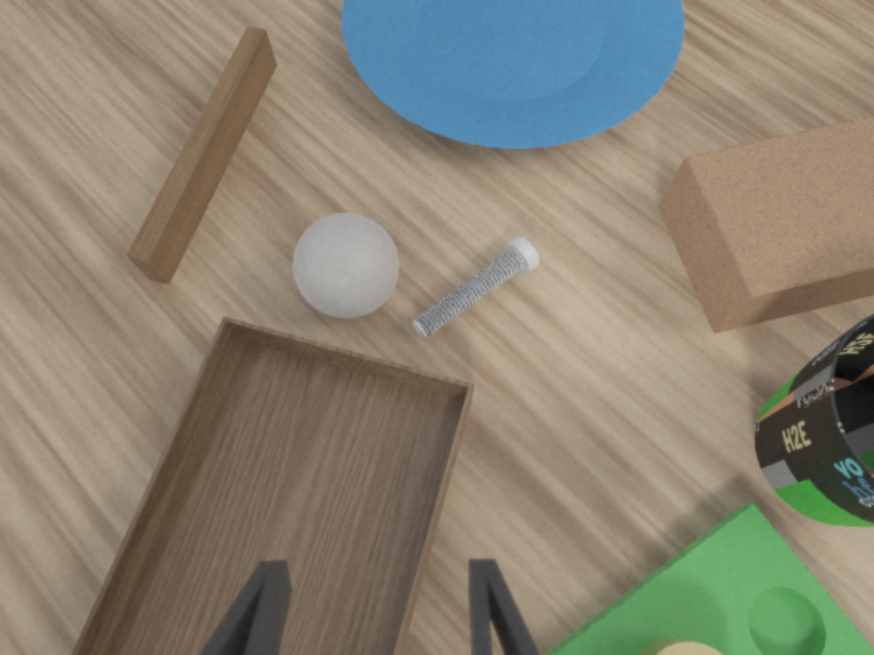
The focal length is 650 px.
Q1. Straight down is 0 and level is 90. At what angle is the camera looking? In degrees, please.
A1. About 22°.

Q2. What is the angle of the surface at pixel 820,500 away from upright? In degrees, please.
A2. About 6°.

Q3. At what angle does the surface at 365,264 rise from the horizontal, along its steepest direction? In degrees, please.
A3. About 38°.

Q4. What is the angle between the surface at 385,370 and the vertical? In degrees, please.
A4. About 1°.

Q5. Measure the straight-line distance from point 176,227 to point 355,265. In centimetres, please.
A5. About 9.2 cm.

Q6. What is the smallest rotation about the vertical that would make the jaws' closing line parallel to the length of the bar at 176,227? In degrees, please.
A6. About 73°.

